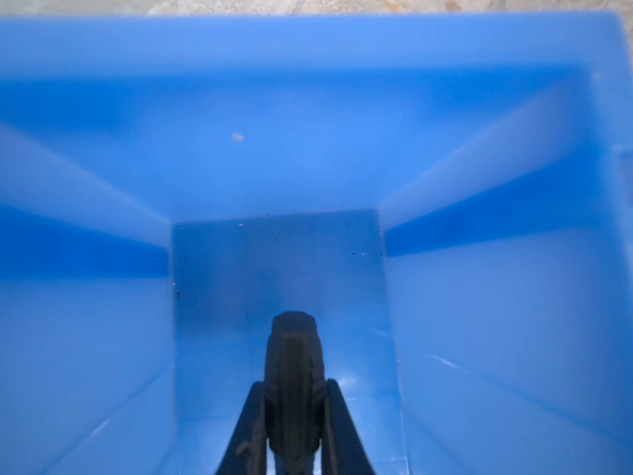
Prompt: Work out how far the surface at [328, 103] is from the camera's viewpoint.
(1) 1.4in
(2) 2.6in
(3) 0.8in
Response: 2

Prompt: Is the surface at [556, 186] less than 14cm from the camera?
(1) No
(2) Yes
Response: 2

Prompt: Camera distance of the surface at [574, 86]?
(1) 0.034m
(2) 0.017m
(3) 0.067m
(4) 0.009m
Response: 3

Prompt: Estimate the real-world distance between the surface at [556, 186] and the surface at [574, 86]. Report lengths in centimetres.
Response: 2.1cm.

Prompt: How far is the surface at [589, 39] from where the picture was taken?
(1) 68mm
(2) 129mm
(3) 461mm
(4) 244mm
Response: 1

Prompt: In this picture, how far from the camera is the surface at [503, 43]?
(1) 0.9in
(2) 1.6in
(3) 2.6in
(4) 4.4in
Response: 3

